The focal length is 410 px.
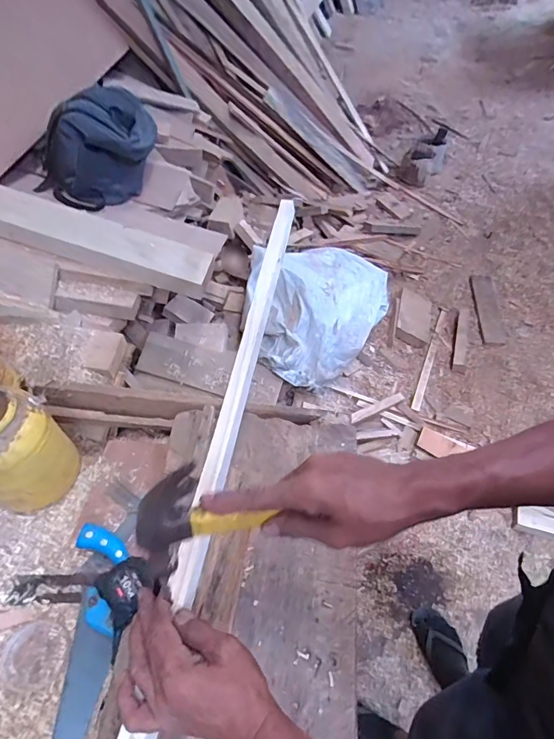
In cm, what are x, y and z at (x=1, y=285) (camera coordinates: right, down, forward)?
(-61.5, -18.1, 98.7)

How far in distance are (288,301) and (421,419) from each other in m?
0.667

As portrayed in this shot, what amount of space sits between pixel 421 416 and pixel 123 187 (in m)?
1.216

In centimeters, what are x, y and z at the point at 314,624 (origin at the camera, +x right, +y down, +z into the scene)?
(5.9, 39.6, 60.0)

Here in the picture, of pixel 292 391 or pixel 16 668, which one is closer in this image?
pixel 16 668

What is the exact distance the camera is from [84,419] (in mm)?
860

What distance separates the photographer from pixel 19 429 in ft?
2.049

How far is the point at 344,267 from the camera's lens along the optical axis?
143.5 centimetres

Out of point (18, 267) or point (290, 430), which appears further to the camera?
point (18, 267)

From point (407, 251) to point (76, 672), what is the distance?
2009 mm

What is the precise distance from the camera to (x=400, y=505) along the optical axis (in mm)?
318

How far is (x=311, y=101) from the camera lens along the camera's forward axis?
1878 mm

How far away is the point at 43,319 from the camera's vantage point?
96.3cm

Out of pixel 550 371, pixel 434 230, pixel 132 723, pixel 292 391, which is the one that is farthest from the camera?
pixel 434 230

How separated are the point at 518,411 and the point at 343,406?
0.735 meters

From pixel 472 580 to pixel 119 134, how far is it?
163.7 cm

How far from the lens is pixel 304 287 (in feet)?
4.329

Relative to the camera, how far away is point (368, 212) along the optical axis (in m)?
2.174

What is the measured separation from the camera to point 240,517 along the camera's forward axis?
1.181 feet

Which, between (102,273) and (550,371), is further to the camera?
(550,371)

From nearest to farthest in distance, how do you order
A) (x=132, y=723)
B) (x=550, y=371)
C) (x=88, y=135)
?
(x=132, y=723)
(x=88, y=135)
(x=550, y=371)

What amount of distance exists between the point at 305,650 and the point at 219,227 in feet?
4.349

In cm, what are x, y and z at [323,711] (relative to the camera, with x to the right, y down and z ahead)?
(6.5, 48.0, 53.0)
